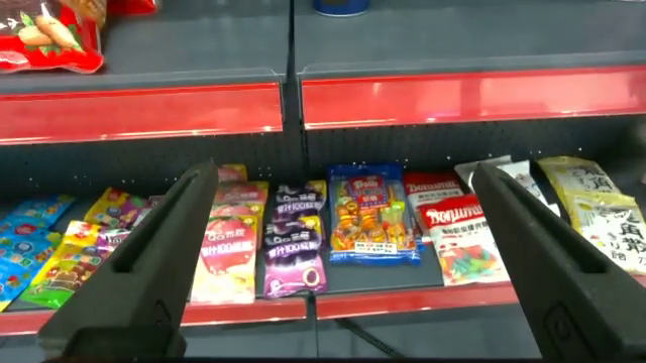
The range from the camera to the spot at pixel (583,111) is 29 centimeters.
Seen from the camera, of the spot at pixel (519,319) and the spot at pixel (604,51) the further one is the spot at pixel (519,319).
From the look of it, the spot at pixel (402,87) is 27 centimeters from the camera.
The spot at pixel (416,251) has a depth from the camera of 60 centimeters.
From the lens, the spot at pixel (448,233) is about 61 centimeters away.
Relative to the camera, the spot at pixel (203,153) sits at a depth of 70 centimeters.
